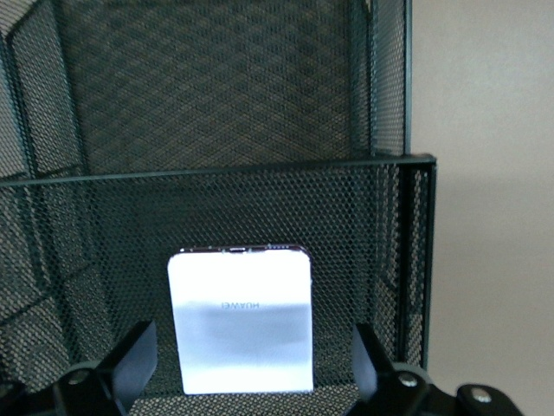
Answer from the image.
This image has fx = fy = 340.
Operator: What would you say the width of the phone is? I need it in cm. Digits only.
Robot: 7.4
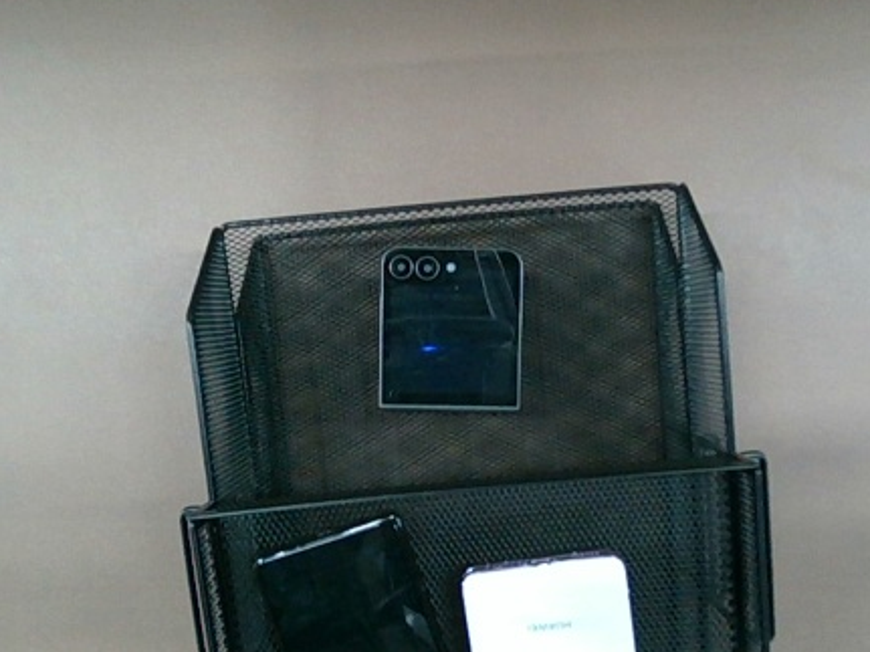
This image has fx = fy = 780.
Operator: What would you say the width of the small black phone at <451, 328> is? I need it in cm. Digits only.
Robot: 7.1
